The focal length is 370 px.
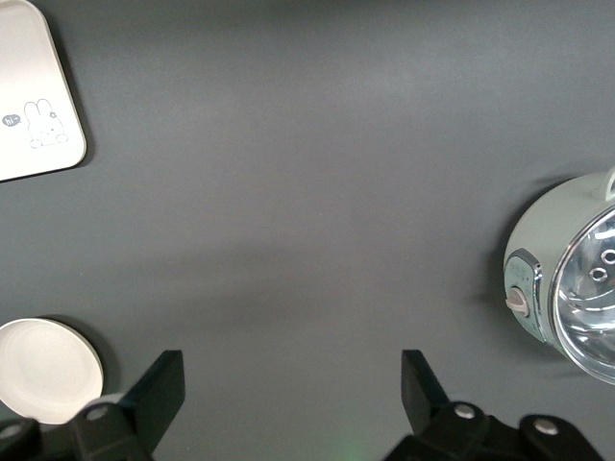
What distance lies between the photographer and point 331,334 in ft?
1.927

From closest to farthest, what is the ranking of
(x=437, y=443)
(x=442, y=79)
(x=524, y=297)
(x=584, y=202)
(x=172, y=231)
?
(x=437, y=443) < (x=584, y=202) < (x=524, y=297) < (x=442, y=79) < (x=172, y=231)

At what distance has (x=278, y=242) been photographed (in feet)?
1.820

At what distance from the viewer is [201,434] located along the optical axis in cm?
65.2

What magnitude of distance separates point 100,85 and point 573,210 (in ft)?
2.060

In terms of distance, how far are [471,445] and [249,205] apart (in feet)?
1.569

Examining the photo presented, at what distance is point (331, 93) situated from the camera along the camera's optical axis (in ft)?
1.634

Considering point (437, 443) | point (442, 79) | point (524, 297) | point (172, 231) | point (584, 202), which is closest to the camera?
point (437, 443)

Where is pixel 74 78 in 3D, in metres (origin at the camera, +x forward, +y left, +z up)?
(0.515, 0.329, 0.215)

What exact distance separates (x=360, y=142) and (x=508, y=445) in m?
0.451

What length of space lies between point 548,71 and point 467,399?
49.8 cm

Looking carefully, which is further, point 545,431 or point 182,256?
point 182,256

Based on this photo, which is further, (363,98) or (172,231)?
(172,231)

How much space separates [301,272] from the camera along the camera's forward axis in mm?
564

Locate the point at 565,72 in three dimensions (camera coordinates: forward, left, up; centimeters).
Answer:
(47.4, -32.9, 20.5)

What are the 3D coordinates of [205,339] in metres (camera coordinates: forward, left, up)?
(0.603, 0.171, -0.175)

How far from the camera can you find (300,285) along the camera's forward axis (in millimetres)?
570

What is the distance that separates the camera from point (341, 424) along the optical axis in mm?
628

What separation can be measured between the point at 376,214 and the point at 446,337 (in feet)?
0.742

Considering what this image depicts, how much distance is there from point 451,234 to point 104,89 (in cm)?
53.2

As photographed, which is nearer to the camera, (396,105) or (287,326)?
(396,105)

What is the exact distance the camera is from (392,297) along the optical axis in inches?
22.25

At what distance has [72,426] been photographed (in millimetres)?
103
